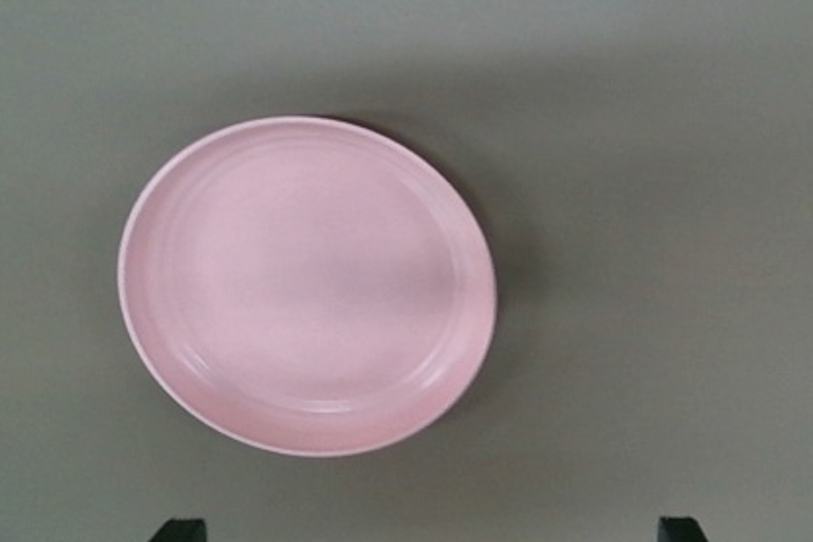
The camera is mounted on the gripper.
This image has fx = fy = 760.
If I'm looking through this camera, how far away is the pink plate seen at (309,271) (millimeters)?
419

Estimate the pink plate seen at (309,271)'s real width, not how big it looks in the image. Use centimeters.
19.6

